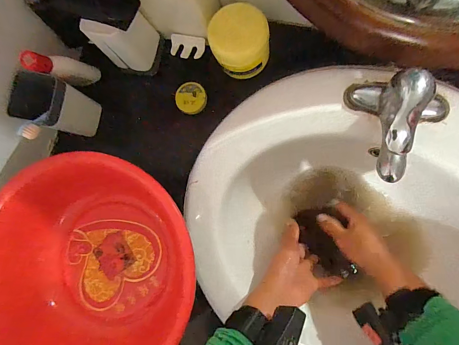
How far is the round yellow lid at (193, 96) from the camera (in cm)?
46.7
